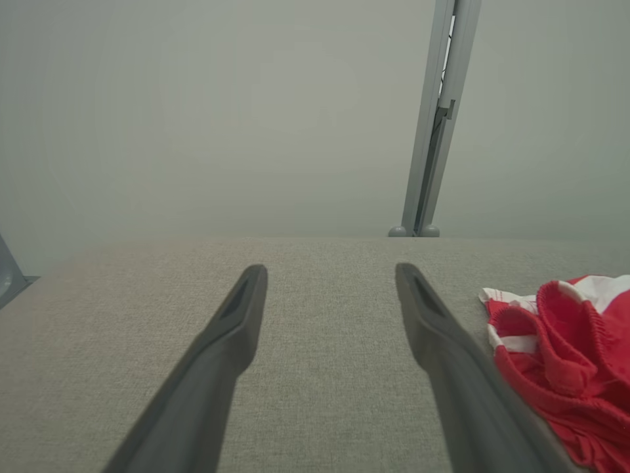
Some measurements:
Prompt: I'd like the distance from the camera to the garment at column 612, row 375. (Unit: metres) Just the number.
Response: 0.168

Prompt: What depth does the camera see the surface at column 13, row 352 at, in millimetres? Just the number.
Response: 267

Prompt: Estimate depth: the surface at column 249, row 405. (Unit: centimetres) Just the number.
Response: 21.1

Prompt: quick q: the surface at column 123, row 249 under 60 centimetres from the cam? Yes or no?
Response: Yes

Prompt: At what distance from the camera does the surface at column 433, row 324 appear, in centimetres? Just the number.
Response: 7.6

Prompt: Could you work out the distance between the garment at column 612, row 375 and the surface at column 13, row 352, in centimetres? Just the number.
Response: 43.5

